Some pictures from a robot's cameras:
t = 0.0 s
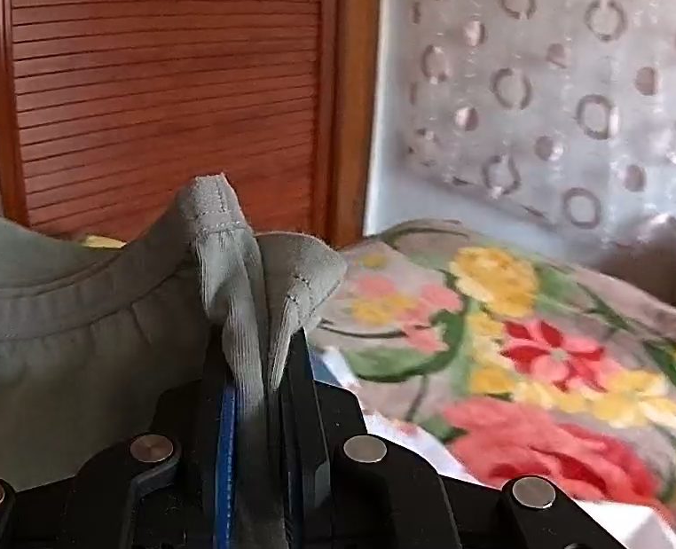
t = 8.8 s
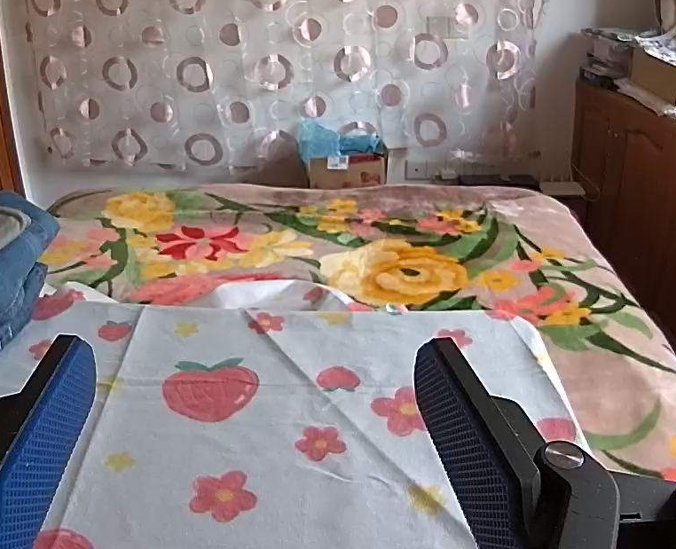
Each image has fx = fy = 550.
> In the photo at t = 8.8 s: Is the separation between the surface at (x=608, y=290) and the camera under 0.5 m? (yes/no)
no
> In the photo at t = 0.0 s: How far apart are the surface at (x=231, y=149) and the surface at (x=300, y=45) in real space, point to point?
0.3 m
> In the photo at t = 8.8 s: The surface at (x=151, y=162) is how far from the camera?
2.2 m
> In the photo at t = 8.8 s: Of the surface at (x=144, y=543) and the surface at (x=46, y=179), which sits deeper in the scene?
the surface at (x=46, y=179)
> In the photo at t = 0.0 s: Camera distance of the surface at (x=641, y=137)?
1.5 m
